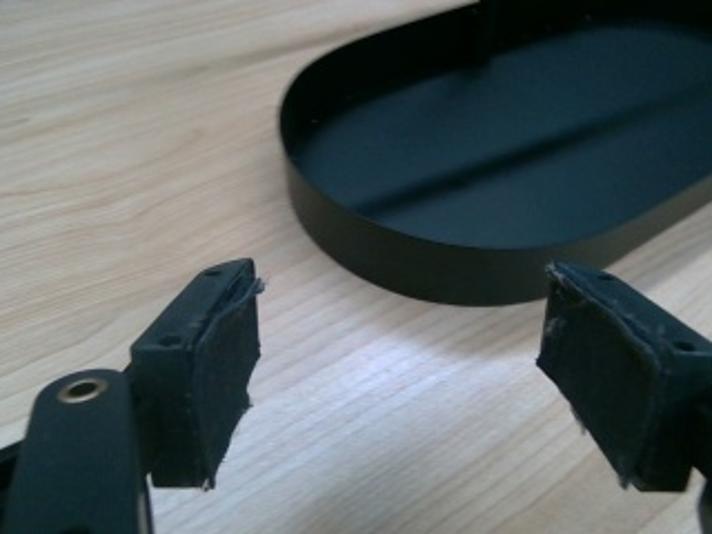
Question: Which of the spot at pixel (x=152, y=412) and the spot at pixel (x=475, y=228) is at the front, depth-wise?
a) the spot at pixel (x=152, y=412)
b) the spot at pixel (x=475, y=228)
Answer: a

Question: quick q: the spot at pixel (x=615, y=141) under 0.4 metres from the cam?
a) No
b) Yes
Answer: b

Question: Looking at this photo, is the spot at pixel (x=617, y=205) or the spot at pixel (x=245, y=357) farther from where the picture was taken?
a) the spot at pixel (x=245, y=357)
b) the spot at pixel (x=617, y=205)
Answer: b

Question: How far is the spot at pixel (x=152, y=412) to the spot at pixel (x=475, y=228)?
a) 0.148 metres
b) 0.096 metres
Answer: a

